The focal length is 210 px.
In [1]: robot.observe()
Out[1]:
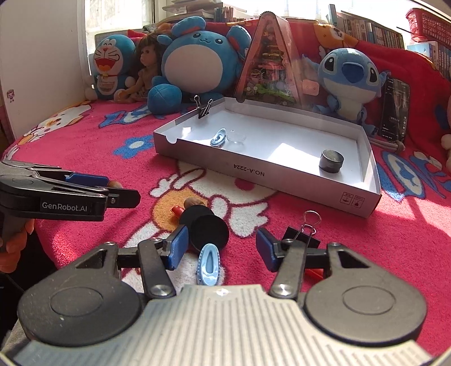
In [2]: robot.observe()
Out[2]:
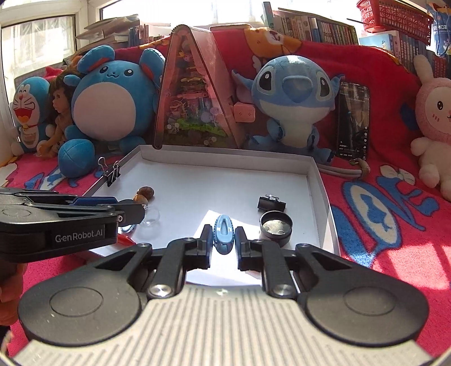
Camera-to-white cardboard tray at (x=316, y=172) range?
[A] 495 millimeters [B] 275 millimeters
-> B
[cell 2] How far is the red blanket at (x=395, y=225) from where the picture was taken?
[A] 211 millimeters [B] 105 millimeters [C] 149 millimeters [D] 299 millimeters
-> A
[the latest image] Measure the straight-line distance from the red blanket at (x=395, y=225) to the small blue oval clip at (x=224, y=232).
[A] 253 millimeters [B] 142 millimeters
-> A
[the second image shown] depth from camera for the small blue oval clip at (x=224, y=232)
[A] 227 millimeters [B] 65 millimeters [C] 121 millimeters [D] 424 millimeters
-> C
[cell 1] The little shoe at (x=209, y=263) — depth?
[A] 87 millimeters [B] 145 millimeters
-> B
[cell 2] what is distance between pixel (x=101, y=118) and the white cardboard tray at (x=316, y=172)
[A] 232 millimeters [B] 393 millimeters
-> B
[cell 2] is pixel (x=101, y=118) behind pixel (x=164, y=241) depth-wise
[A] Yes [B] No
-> A
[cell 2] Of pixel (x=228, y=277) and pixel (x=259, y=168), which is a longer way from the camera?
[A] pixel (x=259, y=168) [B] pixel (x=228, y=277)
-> A
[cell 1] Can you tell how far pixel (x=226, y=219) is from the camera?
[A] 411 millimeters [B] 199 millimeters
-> B
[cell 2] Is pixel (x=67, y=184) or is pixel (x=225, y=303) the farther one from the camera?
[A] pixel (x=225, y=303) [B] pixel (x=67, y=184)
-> B
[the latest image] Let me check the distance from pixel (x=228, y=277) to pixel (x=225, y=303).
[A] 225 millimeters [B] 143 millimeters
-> B
